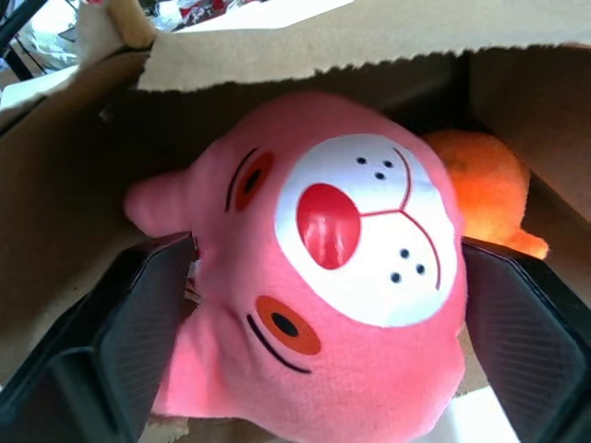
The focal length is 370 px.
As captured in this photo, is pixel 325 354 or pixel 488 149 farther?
pixel 488 149

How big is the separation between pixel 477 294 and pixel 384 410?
0.036 m

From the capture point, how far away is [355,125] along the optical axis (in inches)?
3.39

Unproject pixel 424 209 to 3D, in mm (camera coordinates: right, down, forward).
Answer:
(29, -2, 81)

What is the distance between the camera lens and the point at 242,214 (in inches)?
3.39

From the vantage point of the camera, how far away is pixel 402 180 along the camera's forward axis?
0.081 meters

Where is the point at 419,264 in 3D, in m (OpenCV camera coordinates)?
(0.027, 0.009, 0.077)

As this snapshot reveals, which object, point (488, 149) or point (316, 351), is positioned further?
point (488, 149)

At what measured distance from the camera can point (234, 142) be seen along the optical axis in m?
0.096

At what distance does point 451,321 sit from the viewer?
0.081 meters

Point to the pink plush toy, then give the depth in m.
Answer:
(343, 278), 0.072 m

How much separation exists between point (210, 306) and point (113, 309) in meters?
0.031

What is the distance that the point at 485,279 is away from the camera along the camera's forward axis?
84 mm

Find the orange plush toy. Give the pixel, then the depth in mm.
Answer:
(486, 189), 141 mm

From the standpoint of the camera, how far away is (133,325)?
66 millimetres

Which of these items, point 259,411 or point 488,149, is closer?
point 259,411

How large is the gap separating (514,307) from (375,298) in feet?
0.097

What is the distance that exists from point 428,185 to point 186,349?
7.1 cm

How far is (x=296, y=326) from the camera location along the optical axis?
2.86 inches
